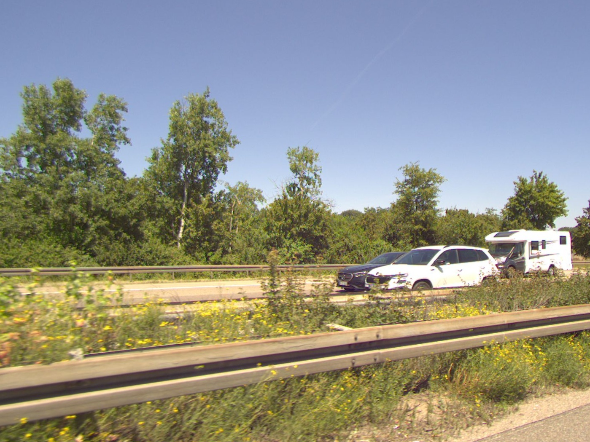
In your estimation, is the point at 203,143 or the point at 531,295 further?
the point at 203,143

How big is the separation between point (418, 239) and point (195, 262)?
18.1 meters

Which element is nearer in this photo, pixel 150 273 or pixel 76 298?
pixel 76 298

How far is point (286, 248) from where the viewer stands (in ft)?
88.4

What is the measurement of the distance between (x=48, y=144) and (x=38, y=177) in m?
2.53

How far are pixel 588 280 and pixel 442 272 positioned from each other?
4.87 m

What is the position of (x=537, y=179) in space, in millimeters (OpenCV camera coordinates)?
(24598, -4055, 40599)

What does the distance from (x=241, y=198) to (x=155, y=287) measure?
13899 millimetres

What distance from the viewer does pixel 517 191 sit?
4031 centimetres

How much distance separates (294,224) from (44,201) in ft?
46.6

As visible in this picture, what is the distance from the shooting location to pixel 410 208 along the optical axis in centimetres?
3335

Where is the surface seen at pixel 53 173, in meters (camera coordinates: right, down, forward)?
(-12.63, -2.38, 22.88)

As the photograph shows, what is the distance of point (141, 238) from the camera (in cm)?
2483

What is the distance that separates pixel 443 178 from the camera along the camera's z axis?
33.4 m

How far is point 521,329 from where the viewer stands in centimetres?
429

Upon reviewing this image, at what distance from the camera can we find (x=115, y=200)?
2371 cm

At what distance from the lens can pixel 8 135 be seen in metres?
22.3

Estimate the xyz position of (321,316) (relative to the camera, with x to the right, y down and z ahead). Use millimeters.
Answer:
(257, 893, 4008)

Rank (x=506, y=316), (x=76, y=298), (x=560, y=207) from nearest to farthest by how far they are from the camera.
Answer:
(x=76, y=298), (x=506, y=316), (x=560, y=207)

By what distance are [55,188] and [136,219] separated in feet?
13.5

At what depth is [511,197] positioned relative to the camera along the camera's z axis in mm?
41218

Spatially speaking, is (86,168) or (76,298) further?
(86,168)

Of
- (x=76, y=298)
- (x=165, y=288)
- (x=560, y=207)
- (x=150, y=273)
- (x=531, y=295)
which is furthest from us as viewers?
(x=560, y=207)
